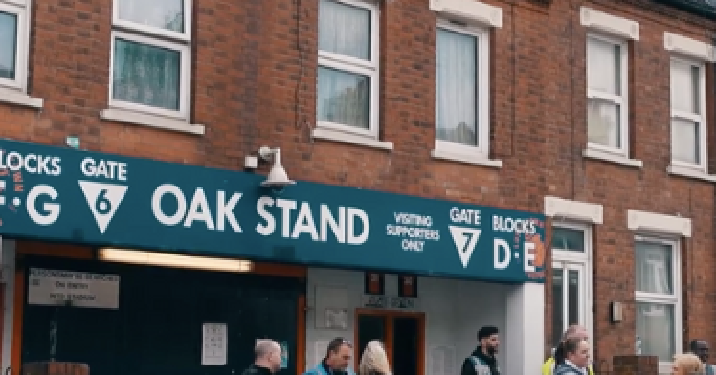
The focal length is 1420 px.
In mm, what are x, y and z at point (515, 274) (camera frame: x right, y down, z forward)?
(1915, 1056, 17150)

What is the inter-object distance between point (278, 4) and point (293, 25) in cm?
28

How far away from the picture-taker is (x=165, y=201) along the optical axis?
14.0 meters

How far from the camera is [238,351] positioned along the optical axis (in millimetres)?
15503

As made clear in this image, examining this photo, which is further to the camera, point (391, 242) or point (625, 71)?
point (625, 71)

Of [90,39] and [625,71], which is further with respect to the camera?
[625,71]

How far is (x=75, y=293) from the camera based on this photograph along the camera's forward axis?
1430cm

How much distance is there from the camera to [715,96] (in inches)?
799

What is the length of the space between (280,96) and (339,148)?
93 centimetres

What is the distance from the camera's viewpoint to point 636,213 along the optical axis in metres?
18.8

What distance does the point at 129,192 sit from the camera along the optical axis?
13.8m

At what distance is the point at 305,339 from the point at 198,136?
9.40 feet

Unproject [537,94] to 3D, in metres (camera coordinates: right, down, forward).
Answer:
(2.27, -1.18, 17.91)

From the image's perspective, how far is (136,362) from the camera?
1469 centimetres

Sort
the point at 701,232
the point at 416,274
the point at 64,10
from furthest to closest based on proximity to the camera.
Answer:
the point at 701,232, the point at 416,274, the point at 64,10

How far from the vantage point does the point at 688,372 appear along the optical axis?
434 inches

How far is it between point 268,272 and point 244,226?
1247mm

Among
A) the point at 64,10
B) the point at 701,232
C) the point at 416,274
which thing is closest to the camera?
the point at 64,10

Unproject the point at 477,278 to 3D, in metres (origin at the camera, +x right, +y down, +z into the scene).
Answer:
(1.41, 1.08, 16.75)

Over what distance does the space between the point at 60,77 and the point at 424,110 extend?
4.64 meters

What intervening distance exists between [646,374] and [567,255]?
10.6 feet

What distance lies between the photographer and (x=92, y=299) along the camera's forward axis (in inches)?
567

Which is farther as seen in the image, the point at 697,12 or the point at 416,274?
the point at 697,12
